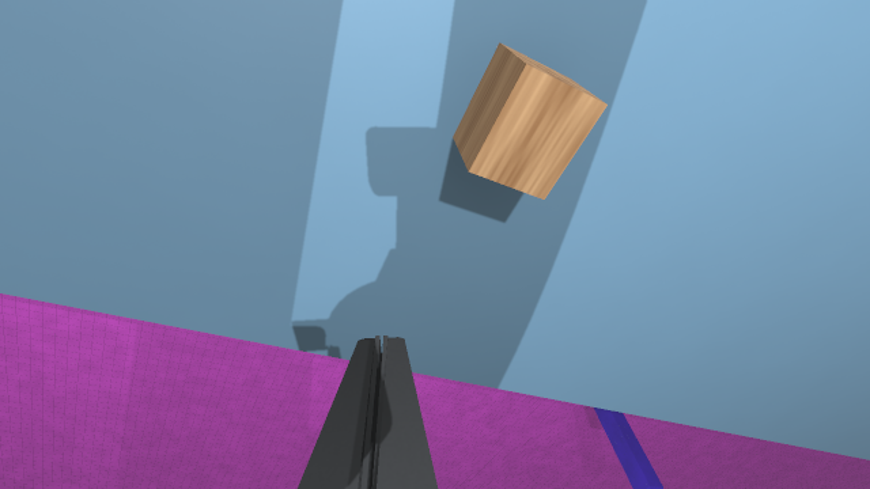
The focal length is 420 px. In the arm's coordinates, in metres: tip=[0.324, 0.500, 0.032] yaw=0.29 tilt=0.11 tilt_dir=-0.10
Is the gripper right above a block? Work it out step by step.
Block: pixel (525, 122)
Spot straight below the gripper: (371, 144)
Offset right in the picture ≈ 0.063 m
Offset up in the picture ≈ 0.022 m
Picture right, in the arm's axes = (cos(yaw), sin(yaw)) = (cos(0.29), sin(0.29)) = (0.958, 0.286)
Picture up, in the arm's axes = (-sin(yaw), cos(yaw)) = (-0.286, 0.958)
Move = offset right × picture right + offset up × picture up = 0.063 × (0.958, 0.286) + 0.022 × (-0.286, 0.958) = (0.054, 0.039) m
Target = tip + move = (0.324, 0.500) + (0.054, 0.039) = (0.378, 0.539) m
Length of the move = √(0.054² + 0.039²) = 0.067 m
Lined up (within 0.02 m)? 0.067 ≥ 0.02, so no
